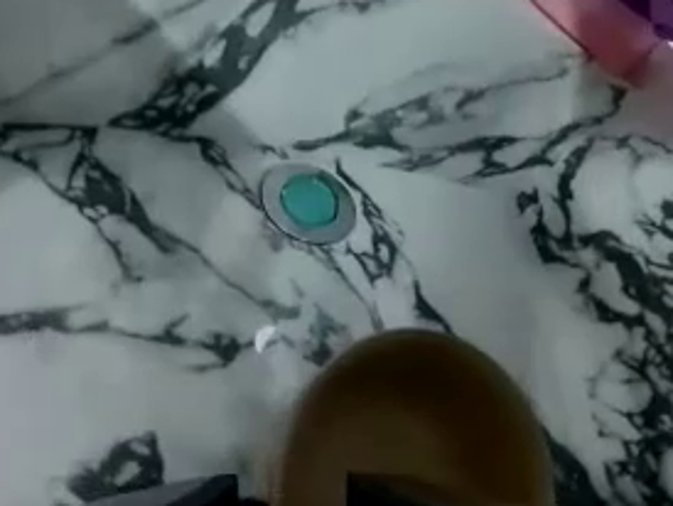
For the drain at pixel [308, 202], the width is 0.059m.
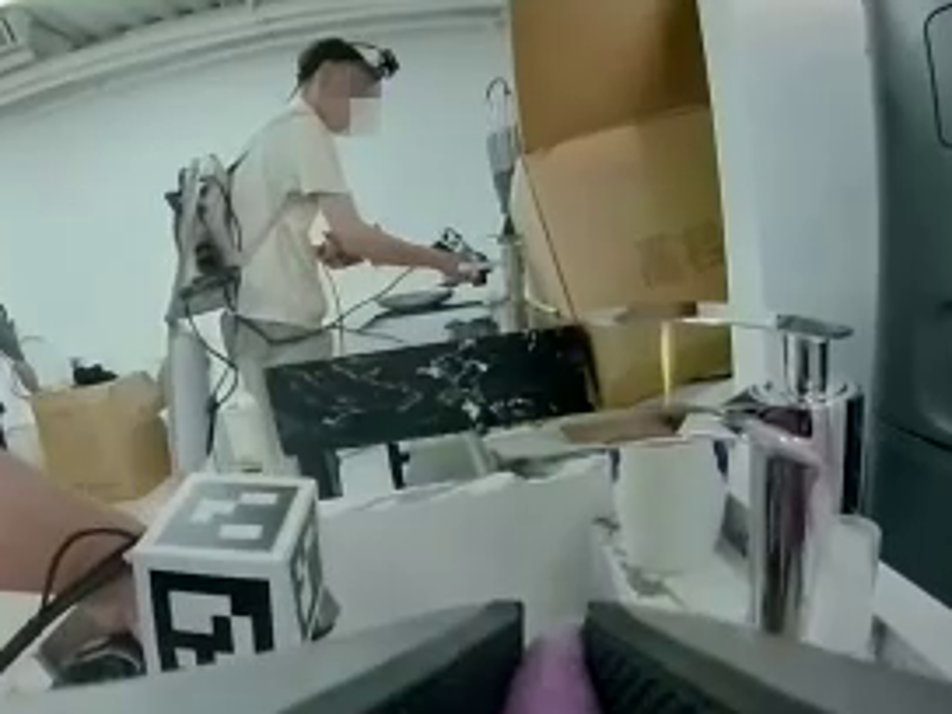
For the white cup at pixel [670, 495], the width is 0.063m.
